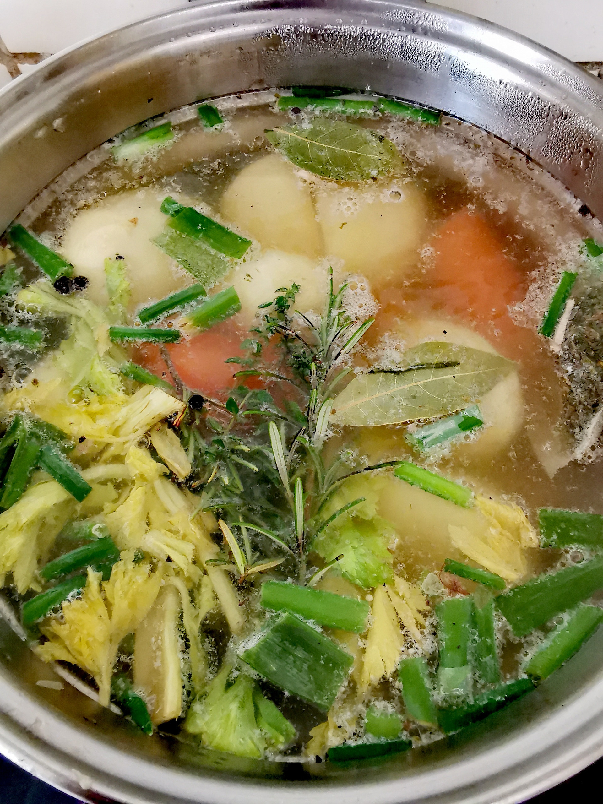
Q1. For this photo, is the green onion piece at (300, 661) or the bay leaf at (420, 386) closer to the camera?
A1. green onion piece

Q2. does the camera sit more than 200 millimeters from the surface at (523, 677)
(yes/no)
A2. yes

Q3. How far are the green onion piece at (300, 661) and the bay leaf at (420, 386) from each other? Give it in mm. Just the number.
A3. 116

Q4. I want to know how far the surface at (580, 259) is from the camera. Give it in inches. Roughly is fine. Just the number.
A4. 13

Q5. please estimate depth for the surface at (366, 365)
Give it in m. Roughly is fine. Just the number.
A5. 0.32

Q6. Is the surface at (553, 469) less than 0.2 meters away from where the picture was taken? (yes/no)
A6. no

